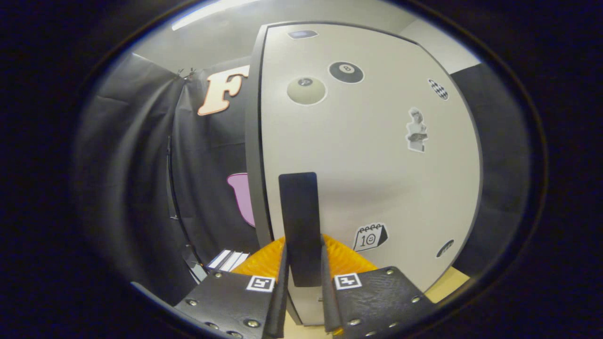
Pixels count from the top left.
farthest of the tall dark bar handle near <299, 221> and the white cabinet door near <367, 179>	white cabinet door
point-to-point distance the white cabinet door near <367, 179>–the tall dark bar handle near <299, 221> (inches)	3.1
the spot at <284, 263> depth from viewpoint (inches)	3.4
